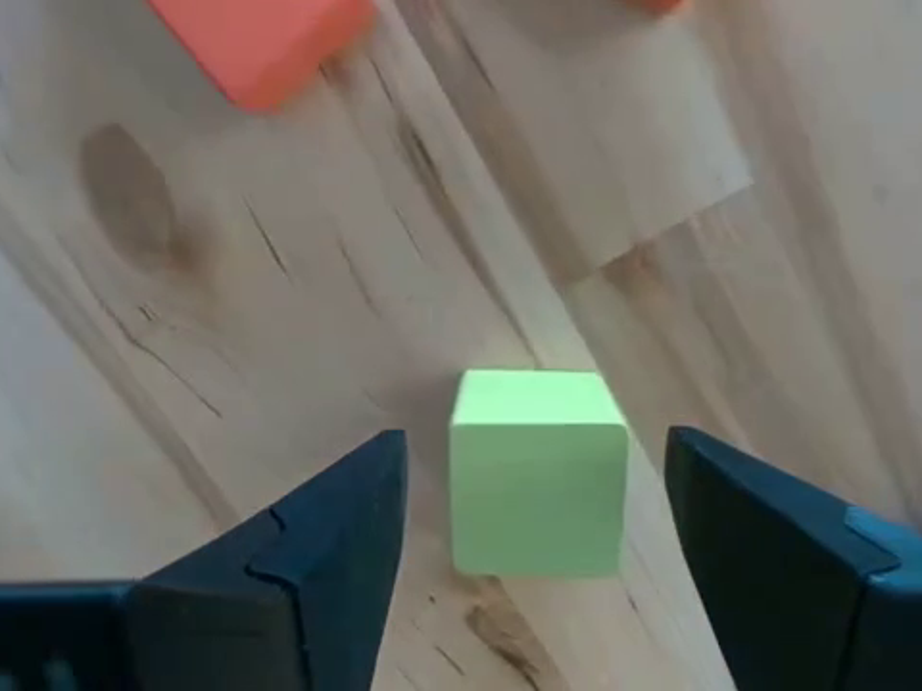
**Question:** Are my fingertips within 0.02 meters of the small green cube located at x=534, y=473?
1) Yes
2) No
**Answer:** 1)

